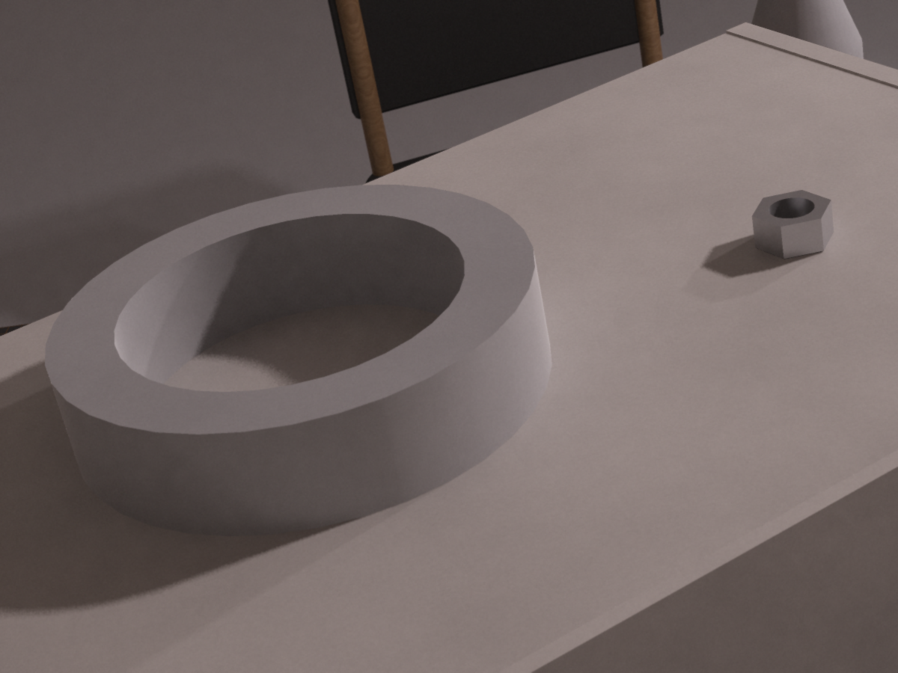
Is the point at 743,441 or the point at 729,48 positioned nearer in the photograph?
the point at 743,441

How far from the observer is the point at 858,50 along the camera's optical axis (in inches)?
36.62

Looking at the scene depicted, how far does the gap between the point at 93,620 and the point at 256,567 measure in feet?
0.104

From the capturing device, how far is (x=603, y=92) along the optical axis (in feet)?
1.710

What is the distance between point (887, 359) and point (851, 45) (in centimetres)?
58.3

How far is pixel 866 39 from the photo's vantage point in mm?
3672

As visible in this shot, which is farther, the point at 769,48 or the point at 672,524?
the point at 769,48

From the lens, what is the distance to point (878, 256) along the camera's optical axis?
0.411 m

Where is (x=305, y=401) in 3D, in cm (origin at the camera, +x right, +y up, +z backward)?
(-2.7, -1.3, -35.2)

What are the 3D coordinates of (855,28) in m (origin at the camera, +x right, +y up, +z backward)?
(0.206, 0.156, -0.934)

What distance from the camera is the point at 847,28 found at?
0.925m

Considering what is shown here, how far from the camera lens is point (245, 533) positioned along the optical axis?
0.359 metres

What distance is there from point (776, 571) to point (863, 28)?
3.540m

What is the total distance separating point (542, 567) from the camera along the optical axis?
1.095 feet

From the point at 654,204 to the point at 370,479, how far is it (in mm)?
133

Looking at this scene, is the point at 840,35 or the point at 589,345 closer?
the point at 589,345

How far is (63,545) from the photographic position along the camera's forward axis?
0.368 meters
